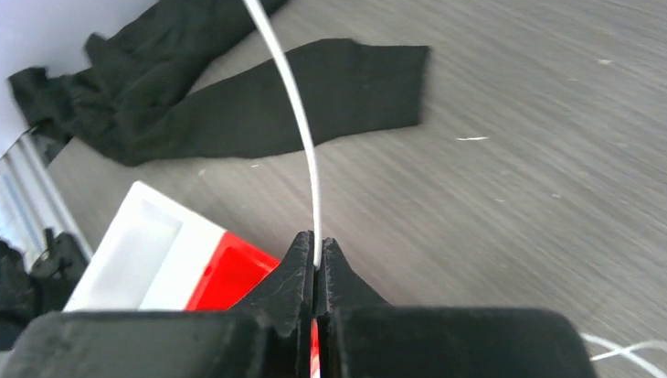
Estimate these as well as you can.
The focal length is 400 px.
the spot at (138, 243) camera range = 0.392 meters
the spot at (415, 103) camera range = 0.374 meters
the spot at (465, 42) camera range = 0.387 meters
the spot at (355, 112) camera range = 0.394 meters
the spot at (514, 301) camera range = 0.307 meters
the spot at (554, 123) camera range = 0.337 meters
